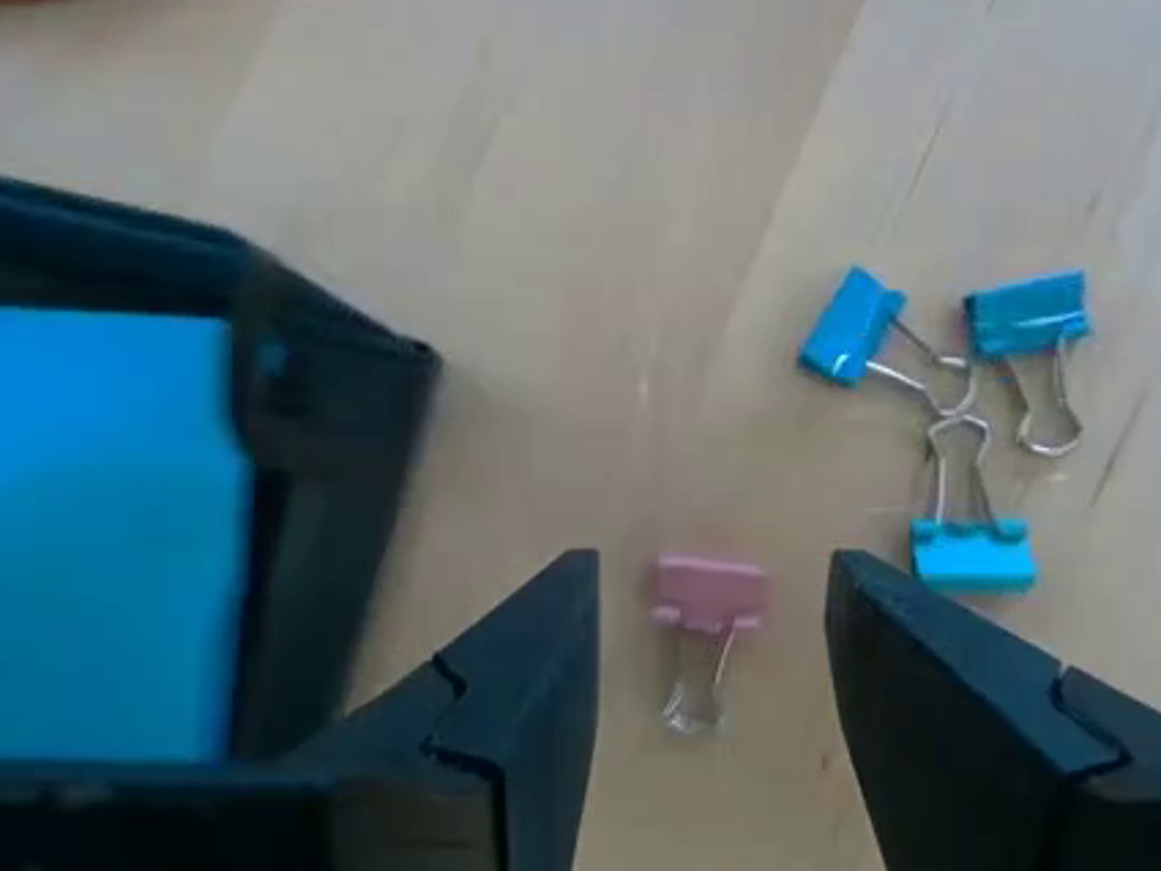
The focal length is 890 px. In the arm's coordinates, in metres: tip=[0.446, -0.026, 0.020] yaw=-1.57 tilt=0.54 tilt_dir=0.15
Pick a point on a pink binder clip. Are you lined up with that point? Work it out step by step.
Pink binder clip: at (706, 596)
Where the gripper would land: (693, 596)
Error right in the picture: about 0.002 m
Error up in the picture: about 0.000 m
Picture right, in the arm's axes = (cos(yaw), sin(yaw)) = (cos(-1.57), sin(-1.57)) = (0.001, -1.000)
Picture up, in the arm's axes = (-sin(yaw), cos(yaw)) = (1.000, 0.001)
Move = error right * picture right + error up * picture up = 0.002 * (0.001, -1.000) + 0.000 * (1.000, 0.001) = (0.000, -0.002) m
Target = tip + move = (0.446, -0.026) + (0.000, -0.002) = (0.446, -0.028) m
Distance to move = sqrt(0.000^2 + (-0.002)^2) = 0.002 m
Lined up (within 0.02 m)? 0.002 < 0.02, so yes
